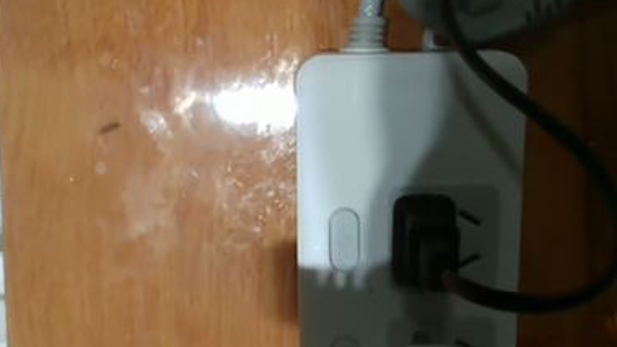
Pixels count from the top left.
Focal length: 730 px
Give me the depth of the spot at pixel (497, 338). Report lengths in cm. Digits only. 23.1
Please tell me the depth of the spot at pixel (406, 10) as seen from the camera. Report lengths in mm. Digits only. 229
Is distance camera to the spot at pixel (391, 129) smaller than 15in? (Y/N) Y
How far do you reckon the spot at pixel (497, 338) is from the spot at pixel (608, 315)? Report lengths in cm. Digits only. 5.6
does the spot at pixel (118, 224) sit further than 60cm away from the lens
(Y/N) N
